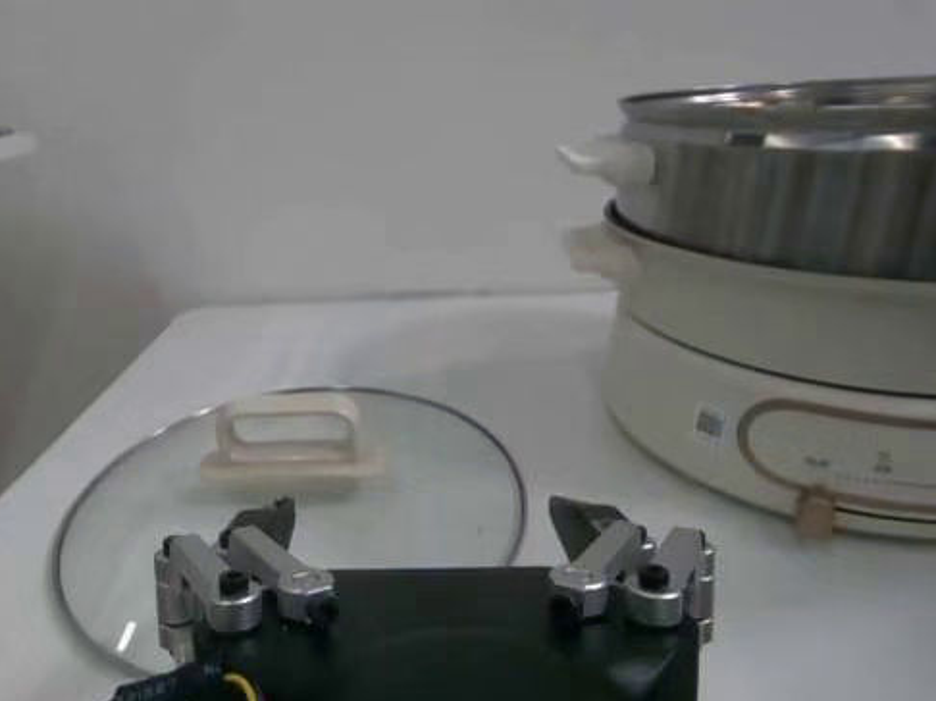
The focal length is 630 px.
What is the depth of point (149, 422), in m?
0.505
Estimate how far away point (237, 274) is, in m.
0.741
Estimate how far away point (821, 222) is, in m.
0.285
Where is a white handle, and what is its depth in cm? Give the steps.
Location: (613, 158)
Edges: (565, 161), (653, 161)
Span in pixels = 653 − 565 = 88 px
True span ≈ 4.9 cm
Distance = focal length × true span ÷ span in pixels = 630 × 4.9 ÷ 88 = 35.1 cm
